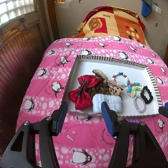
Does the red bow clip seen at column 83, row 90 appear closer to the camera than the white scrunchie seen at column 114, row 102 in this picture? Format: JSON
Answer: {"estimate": false}
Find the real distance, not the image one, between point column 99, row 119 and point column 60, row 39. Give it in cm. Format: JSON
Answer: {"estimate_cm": 49.2}
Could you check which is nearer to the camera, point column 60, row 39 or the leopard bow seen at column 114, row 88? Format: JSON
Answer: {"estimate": "leopard bow seen at column 114, row 88"}
